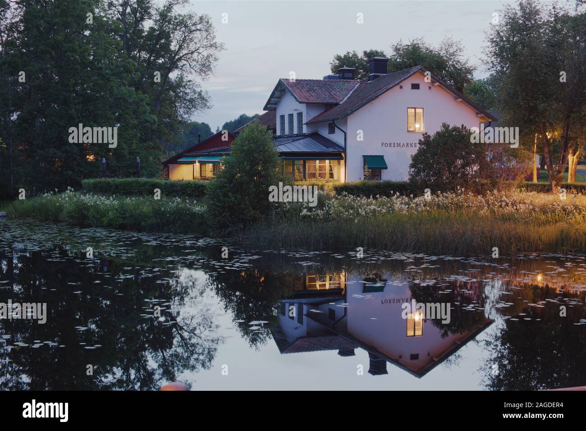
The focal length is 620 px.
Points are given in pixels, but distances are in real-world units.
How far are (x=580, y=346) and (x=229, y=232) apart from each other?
1384 centimetres

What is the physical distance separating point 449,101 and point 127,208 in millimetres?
22583

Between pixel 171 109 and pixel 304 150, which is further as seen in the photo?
pixel 171 109

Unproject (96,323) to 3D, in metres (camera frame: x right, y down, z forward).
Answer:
(-2.97, 1.64, 9.33)

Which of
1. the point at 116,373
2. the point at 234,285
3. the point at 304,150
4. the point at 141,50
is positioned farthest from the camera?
the point at 141,50

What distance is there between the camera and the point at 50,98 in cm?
3759

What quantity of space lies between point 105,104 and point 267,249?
25.1 meters

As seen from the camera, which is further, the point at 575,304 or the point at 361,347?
the point at 575,304

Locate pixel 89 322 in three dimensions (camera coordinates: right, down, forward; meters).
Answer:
(-3.11, 1.63, 9.44)

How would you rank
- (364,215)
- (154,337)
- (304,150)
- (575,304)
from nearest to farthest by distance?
(154,337) < (575,304) < (364,215) < (304,150)

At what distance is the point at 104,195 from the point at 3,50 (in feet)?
49.7

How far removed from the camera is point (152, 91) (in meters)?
49.5

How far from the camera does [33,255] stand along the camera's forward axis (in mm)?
16812

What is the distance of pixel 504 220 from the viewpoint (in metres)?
18.0

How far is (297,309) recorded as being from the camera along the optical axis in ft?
34.8

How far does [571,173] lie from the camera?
143ft

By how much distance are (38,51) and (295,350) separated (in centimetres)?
3469

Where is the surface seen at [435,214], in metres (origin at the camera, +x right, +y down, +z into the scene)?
(4.21, -0.02, 18.23)

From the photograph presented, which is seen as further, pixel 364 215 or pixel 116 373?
pixel 364 215

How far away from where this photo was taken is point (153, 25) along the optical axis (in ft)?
160

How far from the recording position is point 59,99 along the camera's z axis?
37500 mm

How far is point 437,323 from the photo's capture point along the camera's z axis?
9406mm

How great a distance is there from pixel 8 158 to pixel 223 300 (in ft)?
113
